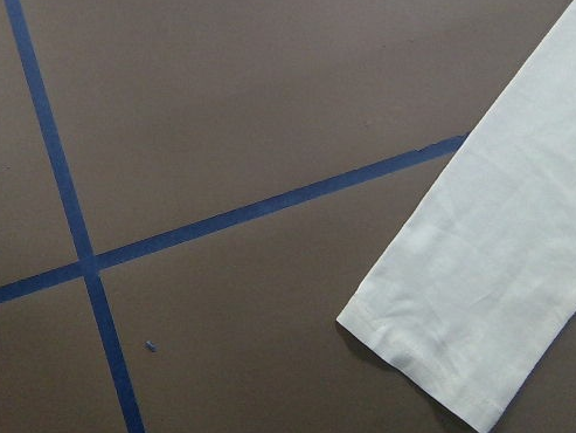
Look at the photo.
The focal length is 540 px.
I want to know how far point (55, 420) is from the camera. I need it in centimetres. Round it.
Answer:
Roughly 34 centimetres.
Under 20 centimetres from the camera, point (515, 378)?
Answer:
no
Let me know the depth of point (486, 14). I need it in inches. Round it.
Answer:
The camera is 15 inches from point (486, 14).
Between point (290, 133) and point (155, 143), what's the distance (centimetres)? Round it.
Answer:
Best guess: 9 centimetres.
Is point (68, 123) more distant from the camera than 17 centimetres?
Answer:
yes
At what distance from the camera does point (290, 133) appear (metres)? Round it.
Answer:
I'd estimate 0.37 metres.
